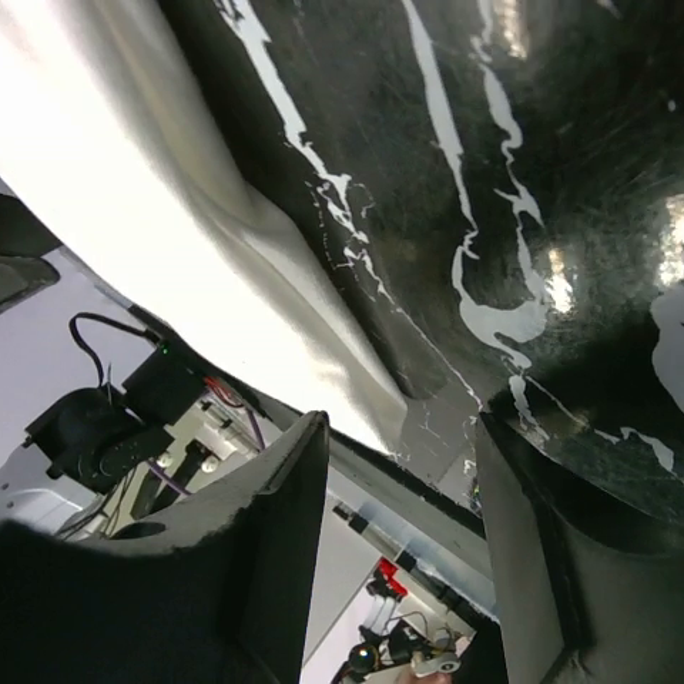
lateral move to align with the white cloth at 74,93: 2.3 in left
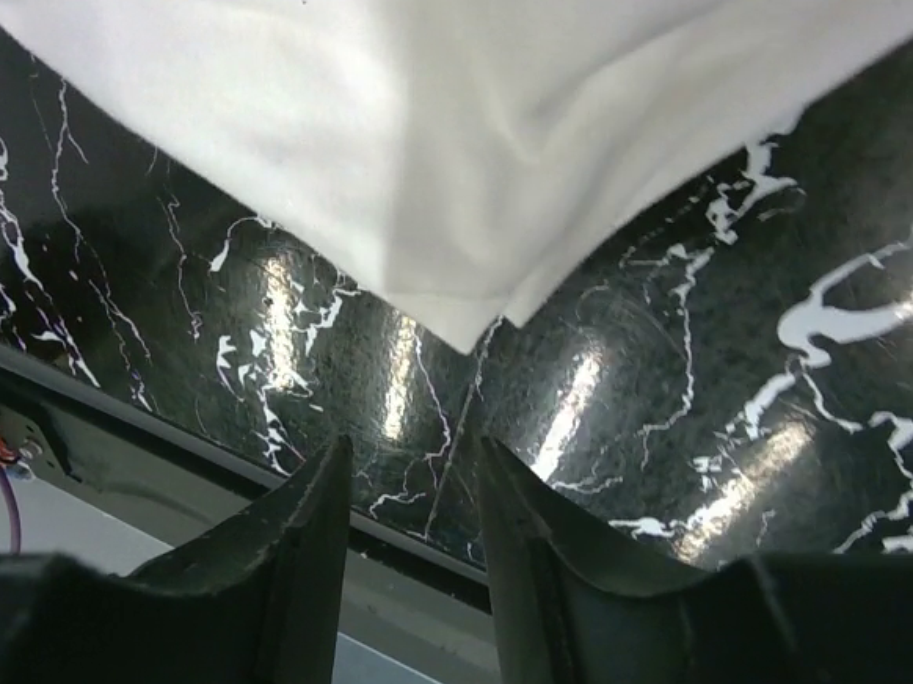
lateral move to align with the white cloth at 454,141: 0.3 in right
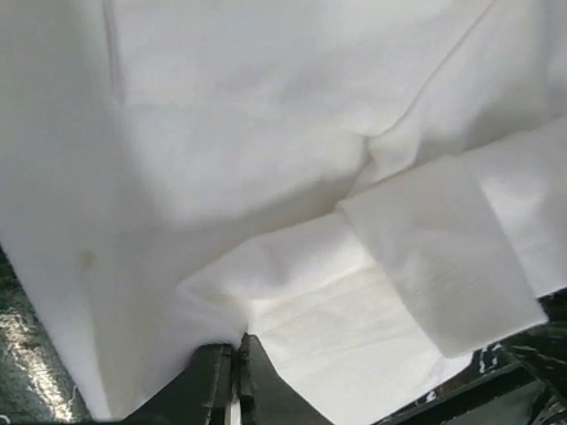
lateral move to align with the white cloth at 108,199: 1.4 in left
